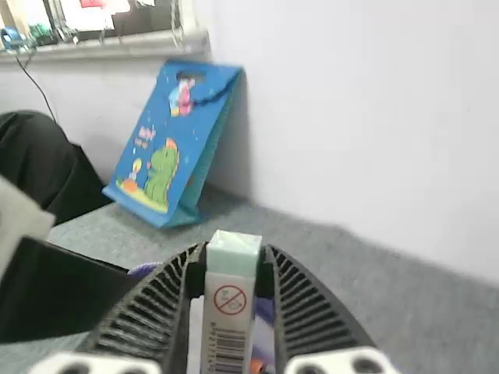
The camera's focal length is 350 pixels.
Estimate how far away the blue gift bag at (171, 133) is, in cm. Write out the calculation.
Actual span ≈ 26.8 cm
Edge pixels: (145, 220), (194, 61)
Apparent span = √((194 − 145)² + (220 − 61)²) = 166 px
Distance = focal length × actual span / apparent span = 350 × 26.8 / 166 = 56.5 cm
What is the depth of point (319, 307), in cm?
9.4
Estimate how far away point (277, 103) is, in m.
0.51
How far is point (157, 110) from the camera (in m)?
0.60
